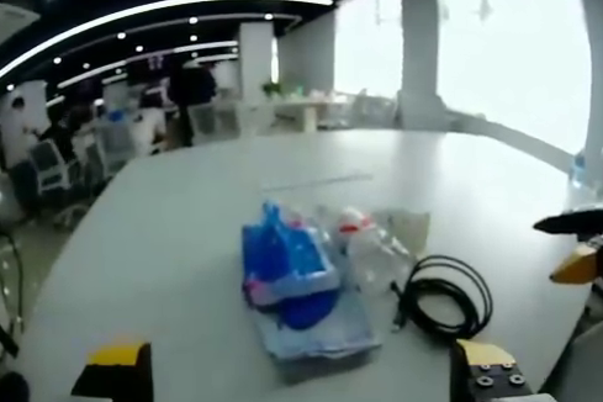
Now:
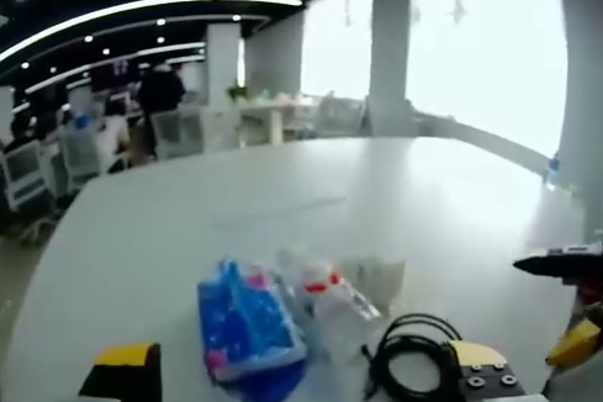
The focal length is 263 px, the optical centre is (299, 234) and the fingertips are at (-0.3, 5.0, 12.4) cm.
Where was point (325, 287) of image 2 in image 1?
[357, 228]
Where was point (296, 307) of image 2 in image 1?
[331, 248]
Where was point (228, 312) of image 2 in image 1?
[270, 246]
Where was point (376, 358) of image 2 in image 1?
[405, 293]
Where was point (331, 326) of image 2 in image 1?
[362, 263]
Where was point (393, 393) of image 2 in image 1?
[422, 325]
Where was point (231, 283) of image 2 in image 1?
[274, 220]
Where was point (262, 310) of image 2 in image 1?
[299, 246]
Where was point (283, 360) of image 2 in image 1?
[317, 287]
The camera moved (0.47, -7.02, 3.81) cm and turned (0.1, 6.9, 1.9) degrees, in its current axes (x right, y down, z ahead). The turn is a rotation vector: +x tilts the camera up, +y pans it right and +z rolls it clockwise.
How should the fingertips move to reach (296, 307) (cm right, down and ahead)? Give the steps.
In image 1: (331, 248)
Lens distortion: small
Corrected for the turn = (331, 248) rotated by (-0.1, -6.9, -1.9) degrees = (300, 248)
Disparity in y = 248 - 307 = -59 px
Pixels from centre = 248 - 234 = 14 px
Depth = (focal length * move down - pixels from centre * move ahead) / disparity = (263 * (-7.02) - 14 * 3.81) / (-59) = (-1846.26 - 53.34) / (-59) = -1899.6 / (-59) = 32.2 cm
Right of the camera: about -0.3 cm
Down from the camera: about 9.2 cm
From the fingertips = (right, down, depth) - fingertips = (-0.3, 9.2, 32.2) - (-0.3, 5.0, 12.4) = (0.0, 4.2, 19.8) cm
Is that point where the fingertips would close? no
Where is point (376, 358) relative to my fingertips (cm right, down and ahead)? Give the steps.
In image 1: (405, 293)
Lens distortion: too large to triangulate
Depth: about 24.9 cm
Right of the camera: about 8.3 cm
Down from the camera: about 13.2 cm
From the fingertips = (right, down, depth) - fingertips = (8.3, 13.2, 24.9) - (-0.3, 5.0, 12.4) = (8.6, 8.2, 12.5) cm
Is that point where the fingertips would close? no
